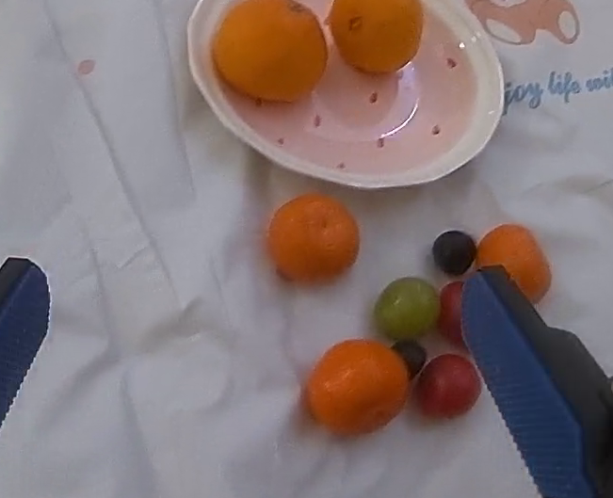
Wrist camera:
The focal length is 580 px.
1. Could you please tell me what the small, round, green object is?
It looks like a green grape.
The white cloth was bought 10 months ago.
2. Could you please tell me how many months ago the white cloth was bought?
The white cloth was bought 10 months ago.
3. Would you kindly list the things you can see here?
I can see orange citrus fruits, a green grape, small red and dark round fruits, a pink and white dish, a white cloth with printing on it, and the gripper's blue and black fingers.
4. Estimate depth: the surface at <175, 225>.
approx. 11.0 in
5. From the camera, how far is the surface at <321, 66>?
approx. 12.4 in
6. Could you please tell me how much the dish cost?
I'm sorry, but the price of the dish can't be told from the photo.
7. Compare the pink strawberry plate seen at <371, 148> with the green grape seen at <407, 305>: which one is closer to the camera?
the green grape
